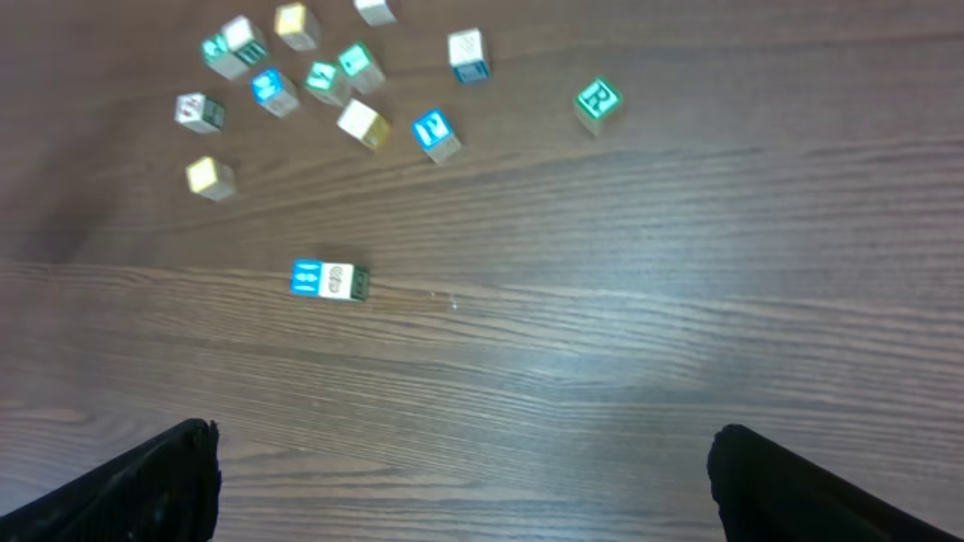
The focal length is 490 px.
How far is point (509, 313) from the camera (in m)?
0.413
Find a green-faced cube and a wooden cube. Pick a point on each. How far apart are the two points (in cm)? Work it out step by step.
Green-faced cube: at (600, 98), depth: about 39.1 cm
Wooden cube: at (208, 173), depth: about 49.3 cm
Difference across the image: about 37.4 cm
Depth difference = 49.3 - 39.1 = 10.2 cm
Total distance = sqrt(difference across the image^2 + depth difference^2) = sqrt(37.4^2 + 10.2^2) = 38.8 cm
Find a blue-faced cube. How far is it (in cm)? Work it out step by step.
Location: (433, 133)
Edge pixels: (424, 116), (448, 156)
Size in pixels = sqrt((448 - 424)^2 + (156 - 116)^2) = 47 px
True size: about 4.1 cm
Depth = focal length * true size / size in pixels = 490 * 4.1 / 47 = 42.7 cm
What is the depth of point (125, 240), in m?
0.552
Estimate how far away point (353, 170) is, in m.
0.482
